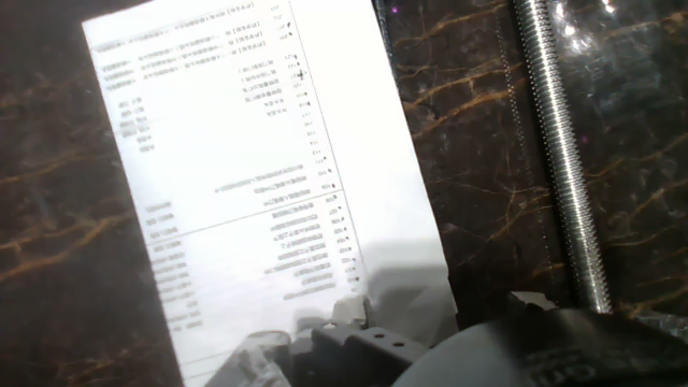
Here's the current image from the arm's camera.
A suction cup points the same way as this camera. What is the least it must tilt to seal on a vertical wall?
86°

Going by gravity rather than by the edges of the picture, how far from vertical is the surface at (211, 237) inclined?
88°

